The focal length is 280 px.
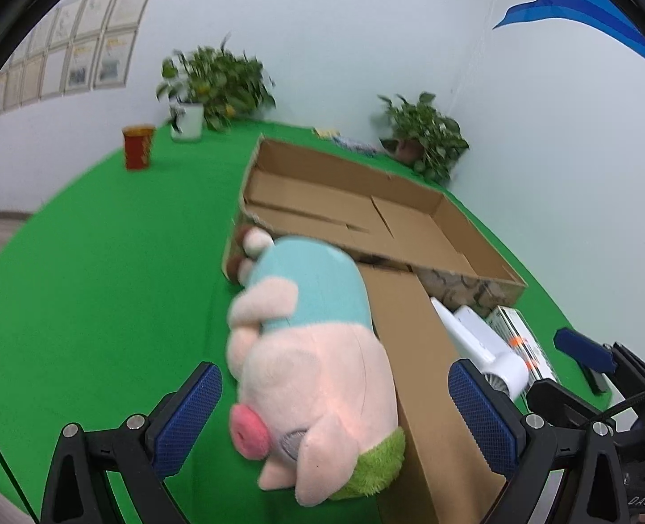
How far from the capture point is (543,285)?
0.713 meters

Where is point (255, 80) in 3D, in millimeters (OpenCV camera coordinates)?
(-324, -869, 1071)

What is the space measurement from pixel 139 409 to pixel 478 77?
173.7 cm

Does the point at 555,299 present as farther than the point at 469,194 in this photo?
No

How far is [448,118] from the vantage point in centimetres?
122.5

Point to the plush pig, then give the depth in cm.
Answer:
(309, 374), 11.8 cm

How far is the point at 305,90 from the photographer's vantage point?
1.267 m

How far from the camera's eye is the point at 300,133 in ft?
4.030

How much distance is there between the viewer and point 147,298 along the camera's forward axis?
0.834 feet

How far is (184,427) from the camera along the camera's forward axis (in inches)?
2.68

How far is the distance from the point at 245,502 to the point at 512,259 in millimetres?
1006

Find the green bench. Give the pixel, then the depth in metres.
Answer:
(101, 285), 0.242 metres

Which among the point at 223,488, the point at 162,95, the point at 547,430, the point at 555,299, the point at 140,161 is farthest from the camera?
the point at 162,95

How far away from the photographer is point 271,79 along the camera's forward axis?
120.2cm

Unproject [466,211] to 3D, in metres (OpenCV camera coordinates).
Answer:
(0.638, -0.236, 1.091)

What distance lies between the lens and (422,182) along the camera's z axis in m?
1.180

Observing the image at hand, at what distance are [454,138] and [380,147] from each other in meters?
0.468

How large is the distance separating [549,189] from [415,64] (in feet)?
3.340

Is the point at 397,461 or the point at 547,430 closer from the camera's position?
the point at 547,430
